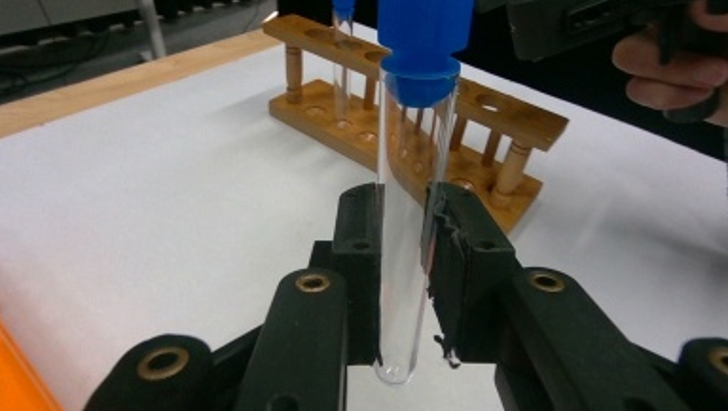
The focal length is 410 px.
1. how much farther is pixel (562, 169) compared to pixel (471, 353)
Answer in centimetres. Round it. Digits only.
29
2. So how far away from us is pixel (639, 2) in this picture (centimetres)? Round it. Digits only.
15
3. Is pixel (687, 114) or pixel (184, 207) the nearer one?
pixel (687, 114)
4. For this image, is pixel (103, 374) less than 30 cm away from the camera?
yep
